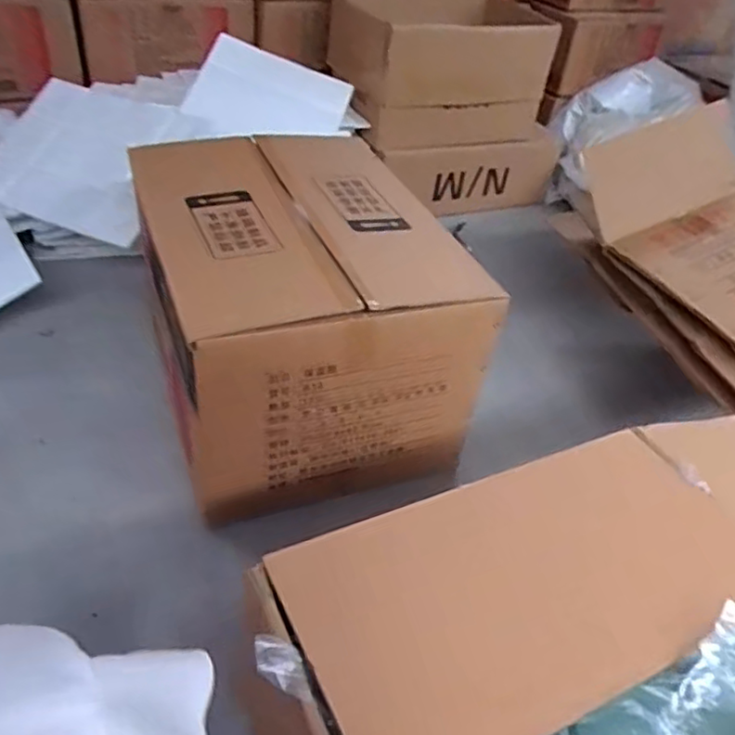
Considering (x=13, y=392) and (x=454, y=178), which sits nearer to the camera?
(x=13, y=392)

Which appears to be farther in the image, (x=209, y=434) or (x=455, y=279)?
(x=455, y=279)

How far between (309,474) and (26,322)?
792 millimetres

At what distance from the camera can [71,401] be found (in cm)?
141.7

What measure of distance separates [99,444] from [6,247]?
47.5 centimetres

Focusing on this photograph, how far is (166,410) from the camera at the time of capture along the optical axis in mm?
1369

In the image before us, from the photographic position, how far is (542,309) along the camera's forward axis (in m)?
1.603

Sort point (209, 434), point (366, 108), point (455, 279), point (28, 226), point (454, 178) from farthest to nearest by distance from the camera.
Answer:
point (454, 178) → point (366, 108) → point (28, 226) → point (455, 279) → point (209, 434)

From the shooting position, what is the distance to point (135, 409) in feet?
4.530

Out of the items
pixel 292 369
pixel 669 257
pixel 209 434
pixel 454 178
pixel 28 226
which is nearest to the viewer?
pixel 292 369

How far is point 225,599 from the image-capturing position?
1158 millimetres

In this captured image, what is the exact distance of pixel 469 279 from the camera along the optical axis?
124.6 cm

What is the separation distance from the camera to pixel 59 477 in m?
1.348

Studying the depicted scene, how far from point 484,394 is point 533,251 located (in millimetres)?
462

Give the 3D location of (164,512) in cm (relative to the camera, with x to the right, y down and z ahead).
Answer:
(-41.0, 29.4, 130.0)

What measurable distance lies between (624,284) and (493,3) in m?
1.427

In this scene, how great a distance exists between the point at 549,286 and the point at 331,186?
64.4 cm

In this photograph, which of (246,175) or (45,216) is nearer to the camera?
(246,175)

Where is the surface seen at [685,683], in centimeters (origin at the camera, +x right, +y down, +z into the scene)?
(28.1, 27.9, 56.8)

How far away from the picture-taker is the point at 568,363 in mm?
1554

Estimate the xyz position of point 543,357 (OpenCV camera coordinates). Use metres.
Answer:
(0.431, -0.024, 1.574)

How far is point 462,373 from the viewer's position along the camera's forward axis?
3.716 ft

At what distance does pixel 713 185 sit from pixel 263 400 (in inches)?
50.02
